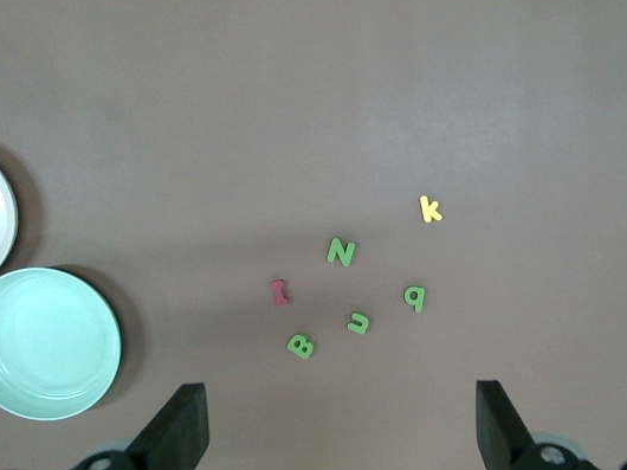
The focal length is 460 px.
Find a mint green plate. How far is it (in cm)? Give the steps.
Pixel: (56, 333)
Endpoints: (56, 270), (56, 419)
Size in the image = 419 - 270 = 149 px
Real size ~ 19.4 cm
Depth = focal length * real size / size in the image = 460 * 19.4 / 149 = 59.9 cm
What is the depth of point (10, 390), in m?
0.59
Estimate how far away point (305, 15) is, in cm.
55.9
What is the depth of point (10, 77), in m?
0.57
